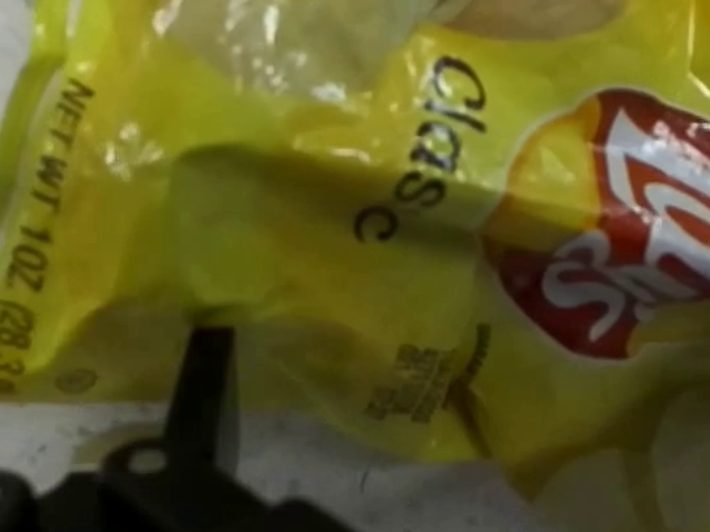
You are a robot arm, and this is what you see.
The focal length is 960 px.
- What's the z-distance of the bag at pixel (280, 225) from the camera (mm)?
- around 138 mm
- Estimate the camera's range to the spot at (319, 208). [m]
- around 0.136 m
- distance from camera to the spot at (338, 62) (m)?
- around 0.131 m
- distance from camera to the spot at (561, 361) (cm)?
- around 15.6 cm
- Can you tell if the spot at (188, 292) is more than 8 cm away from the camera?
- yes
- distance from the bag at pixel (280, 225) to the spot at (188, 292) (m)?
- around 0.017 m
